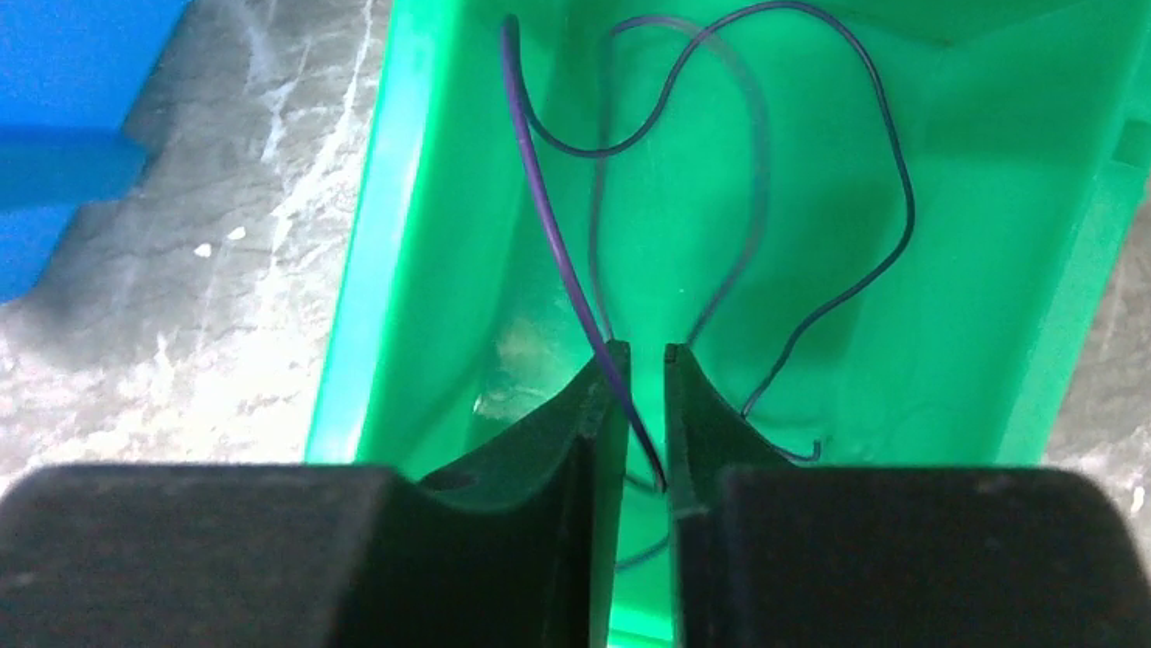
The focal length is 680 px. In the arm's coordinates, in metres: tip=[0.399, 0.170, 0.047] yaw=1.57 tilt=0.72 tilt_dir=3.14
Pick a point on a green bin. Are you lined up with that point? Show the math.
Green bin: pixel (1027, 6)
Going straight down, the gripper lands at: (650, 318)
Gap right in the image ≈ 0.074 m
Gap up in the image ≈ 0.071 m
Image right, in the arm's axes = (cos(yaw), sin(yaw)) = (cos(1.57), sin(1.57)) = (0.001, 1.000)
Image up, in the arm's axes = (-sin(yaw), cos(yaw)) = (-1.000, 0.001)
Move = gap right · image right + gap up · image up = 0.074 · (0.001, 1.000) + 0.071 · (-1.000, 0.001) = (-0.071, 0.074) m
New position = tip + move = (0.399, 0.170) + (-0.071, 0.074) = (0.328, 0.244) m
Distance to move = √((-0.071)² + 0.074²) = 0.103 m
Lined up (within 0.02 m)? 0.103 ≥ 0.02, so no
